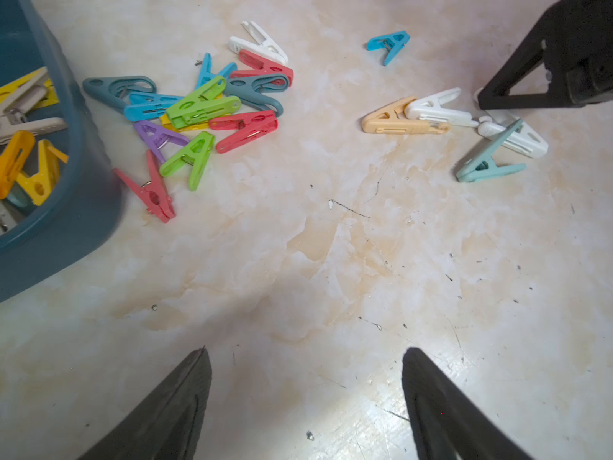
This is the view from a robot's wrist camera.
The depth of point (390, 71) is 259 mm.
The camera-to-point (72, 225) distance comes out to 139 mm.
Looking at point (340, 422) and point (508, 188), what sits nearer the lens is point (340, 422).
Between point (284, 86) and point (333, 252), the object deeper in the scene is point (284, 86).
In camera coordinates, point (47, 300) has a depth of 165 mm.
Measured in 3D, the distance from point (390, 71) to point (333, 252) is 189 mm.
